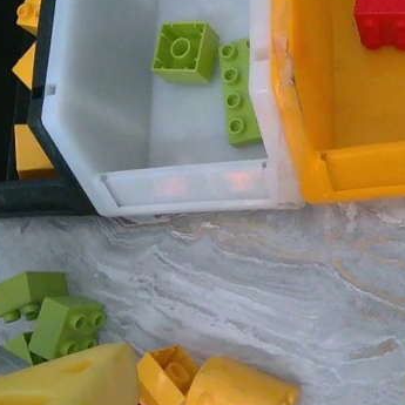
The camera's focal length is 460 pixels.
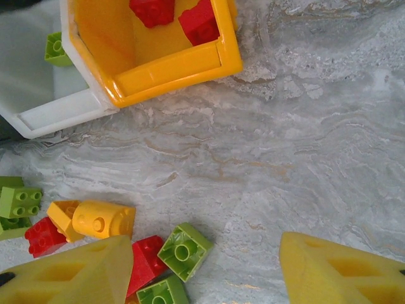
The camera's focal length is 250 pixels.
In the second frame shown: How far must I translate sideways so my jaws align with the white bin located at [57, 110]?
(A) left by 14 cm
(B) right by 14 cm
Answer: A
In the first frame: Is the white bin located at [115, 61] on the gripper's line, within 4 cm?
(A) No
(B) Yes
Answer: A
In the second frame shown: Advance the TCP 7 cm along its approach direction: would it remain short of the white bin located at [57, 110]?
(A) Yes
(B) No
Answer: A
